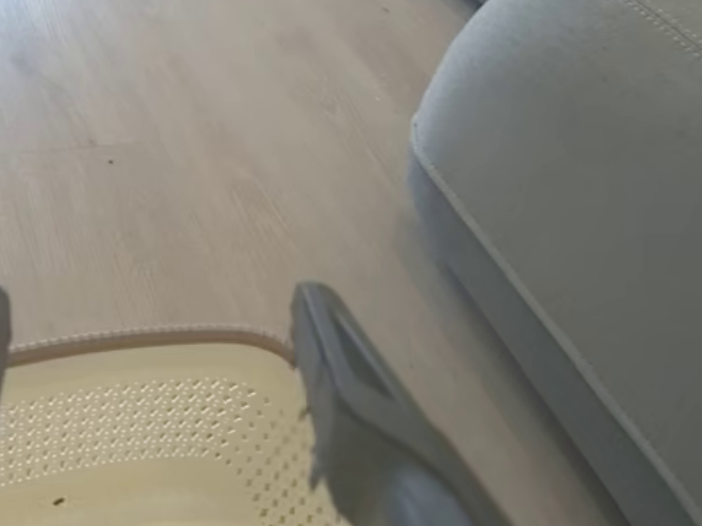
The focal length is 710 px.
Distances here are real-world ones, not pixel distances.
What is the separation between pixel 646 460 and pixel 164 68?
65.0 cm

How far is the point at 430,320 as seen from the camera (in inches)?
29.81

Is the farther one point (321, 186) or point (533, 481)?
point (321, 186)

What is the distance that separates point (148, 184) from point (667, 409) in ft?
1.62

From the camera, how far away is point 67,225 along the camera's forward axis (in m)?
0.65

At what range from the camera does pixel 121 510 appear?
502 millimetres

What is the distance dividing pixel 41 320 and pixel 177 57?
1.474ft

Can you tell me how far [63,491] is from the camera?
0.49 metres

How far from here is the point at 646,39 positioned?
0.56 metres

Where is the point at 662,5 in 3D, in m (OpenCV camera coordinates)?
(0.217, -0.186, 0.559)

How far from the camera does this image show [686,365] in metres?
0.55

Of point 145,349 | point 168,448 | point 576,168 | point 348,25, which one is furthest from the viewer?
point 348,25

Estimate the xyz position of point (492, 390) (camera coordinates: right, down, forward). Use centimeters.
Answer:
(12.6, 12.0, 73.2)

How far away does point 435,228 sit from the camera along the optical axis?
74.8cm

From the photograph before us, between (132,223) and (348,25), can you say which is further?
(348,25)

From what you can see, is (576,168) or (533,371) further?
(533,371)

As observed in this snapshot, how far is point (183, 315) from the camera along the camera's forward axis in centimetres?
63.9

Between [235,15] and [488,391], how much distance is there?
62.2 centimetres

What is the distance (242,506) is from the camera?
536 mm

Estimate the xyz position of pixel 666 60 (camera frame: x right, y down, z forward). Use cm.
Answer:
(21.3, -14.3, 54.6)

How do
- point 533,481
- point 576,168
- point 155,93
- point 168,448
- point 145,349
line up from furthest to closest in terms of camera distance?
point 155,93
point 533,481
point 576,168
point 168,448
point 145,349

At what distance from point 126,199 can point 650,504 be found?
0.52 metres

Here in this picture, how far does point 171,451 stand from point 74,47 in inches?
21.79
